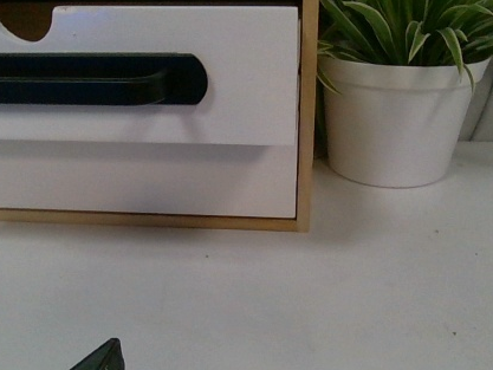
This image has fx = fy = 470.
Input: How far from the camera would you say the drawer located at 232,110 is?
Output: about 29.4 centimeters
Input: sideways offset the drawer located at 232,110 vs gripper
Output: left 3.1 centimeters
